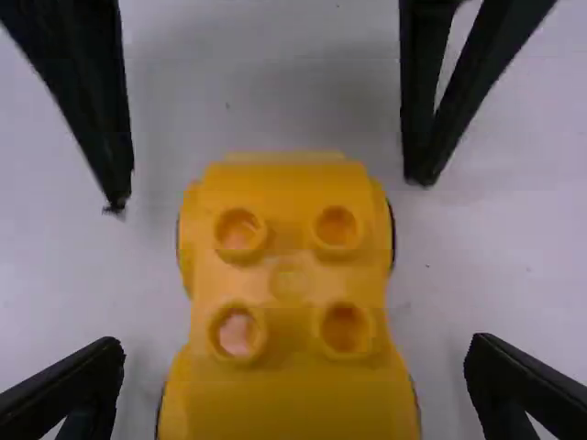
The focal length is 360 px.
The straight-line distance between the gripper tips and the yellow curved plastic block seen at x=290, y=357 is 0.033 m.
